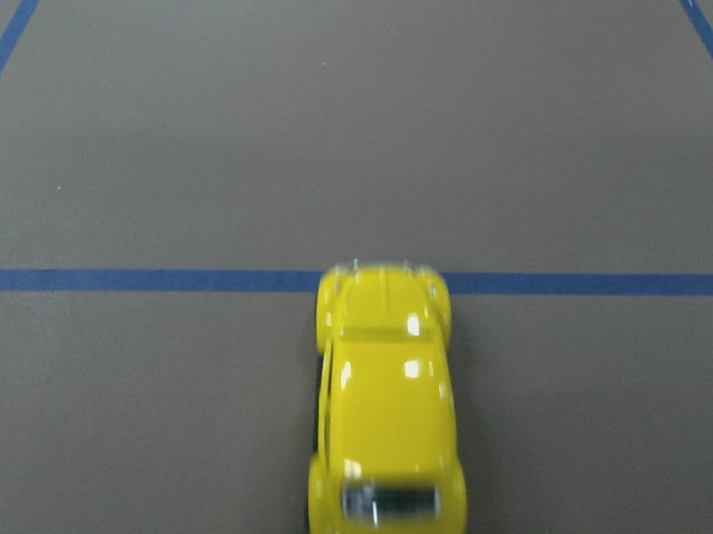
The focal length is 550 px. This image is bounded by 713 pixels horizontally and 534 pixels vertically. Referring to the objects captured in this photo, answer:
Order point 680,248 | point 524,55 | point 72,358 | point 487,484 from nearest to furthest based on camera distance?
point 487,484 → point 72,358 → point 680,248 → point 524,55

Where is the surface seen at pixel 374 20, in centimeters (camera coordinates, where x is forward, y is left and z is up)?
(31.3, 1.7, 14.2)

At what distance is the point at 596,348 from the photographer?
20.8 cm

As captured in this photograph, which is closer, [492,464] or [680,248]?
[492,464]

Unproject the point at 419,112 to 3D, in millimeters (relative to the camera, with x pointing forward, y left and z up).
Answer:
(274, -8, 77)

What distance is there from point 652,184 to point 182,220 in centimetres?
21.2

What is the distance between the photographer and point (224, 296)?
0.219 meters

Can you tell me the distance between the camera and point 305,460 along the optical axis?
18.8 cm

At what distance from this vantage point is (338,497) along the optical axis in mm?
148

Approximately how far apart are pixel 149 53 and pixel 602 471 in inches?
11.78

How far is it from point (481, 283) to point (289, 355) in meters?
0.082

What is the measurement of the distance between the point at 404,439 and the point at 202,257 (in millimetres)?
126

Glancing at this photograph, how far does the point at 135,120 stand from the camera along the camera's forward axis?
26.9cm

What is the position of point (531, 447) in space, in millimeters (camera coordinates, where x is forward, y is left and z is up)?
(190, -45, -63)

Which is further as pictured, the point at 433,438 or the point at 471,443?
the point at 471,443

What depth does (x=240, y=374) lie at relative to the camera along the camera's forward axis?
203 mm

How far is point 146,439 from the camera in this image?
0.192 m

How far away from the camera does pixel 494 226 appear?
23.8cm

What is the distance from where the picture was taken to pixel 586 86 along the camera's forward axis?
28.5 cm

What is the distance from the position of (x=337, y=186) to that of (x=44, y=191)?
133 mm

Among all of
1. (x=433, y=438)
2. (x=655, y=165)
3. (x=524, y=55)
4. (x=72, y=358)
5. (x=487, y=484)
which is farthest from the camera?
(x=524, y=55)

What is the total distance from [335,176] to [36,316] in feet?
0.442
